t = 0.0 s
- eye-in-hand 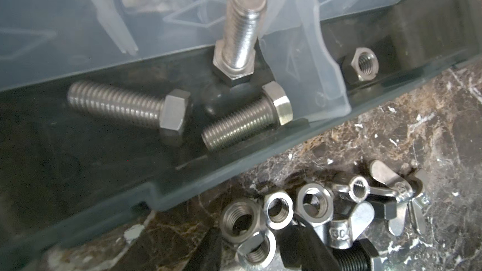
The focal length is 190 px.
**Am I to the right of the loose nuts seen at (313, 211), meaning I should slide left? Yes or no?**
No

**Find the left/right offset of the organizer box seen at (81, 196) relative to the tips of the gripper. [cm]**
8.6 left

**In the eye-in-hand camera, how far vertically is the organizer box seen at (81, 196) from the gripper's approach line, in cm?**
2.0 up

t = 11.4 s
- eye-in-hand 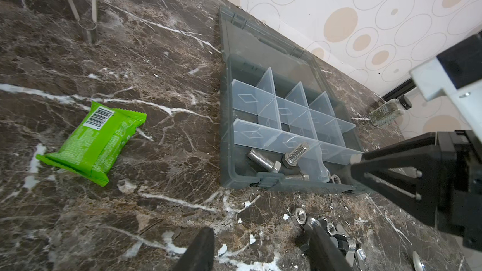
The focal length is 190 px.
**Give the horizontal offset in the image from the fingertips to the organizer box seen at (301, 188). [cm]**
6.4 right

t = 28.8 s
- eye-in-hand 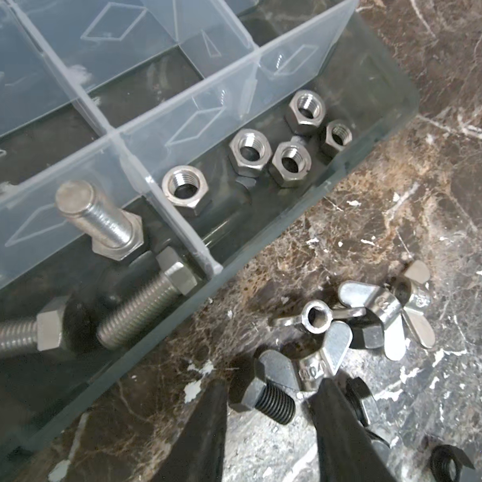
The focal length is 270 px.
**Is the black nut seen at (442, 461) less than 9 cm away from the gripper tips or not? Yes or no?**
No

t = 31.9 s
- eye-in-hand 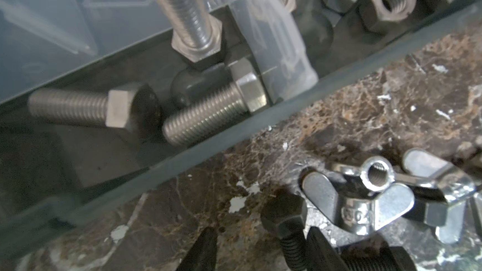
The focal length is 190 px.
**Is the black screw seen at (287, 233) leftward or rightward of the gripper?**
right

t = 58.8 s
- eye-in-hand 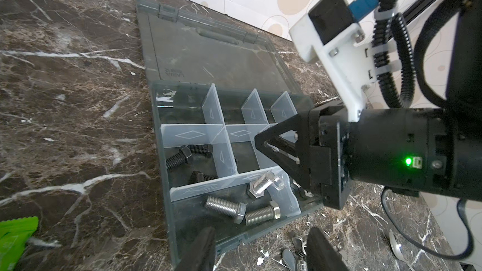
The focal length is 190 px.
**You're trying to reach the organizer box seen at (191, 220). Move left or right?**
left

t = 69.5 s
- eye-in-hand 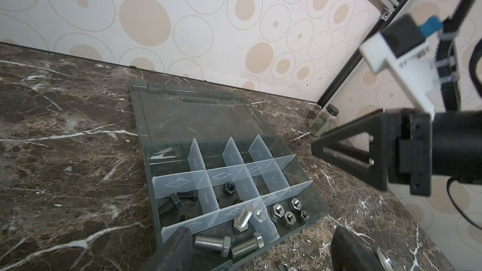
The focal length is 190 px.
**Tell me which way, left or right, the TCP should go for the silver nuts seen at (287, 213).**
right

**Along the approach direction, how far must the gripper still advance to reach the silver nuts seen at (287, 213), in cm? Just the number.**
19.5

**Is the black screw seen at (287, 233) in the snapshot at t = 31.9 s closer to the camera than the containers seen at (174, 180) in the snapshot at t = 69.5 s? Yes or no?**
Yes

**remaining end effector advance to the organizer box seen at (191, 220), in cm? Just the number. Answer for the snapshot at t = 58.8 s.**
9.5

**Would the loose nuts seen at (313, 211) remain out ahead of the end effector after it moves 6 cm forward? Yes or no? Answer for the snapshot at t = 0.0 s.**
No

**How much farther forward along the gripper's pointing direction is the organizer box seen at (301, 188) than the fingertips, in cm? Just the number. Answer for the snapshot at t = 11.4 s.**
15.2

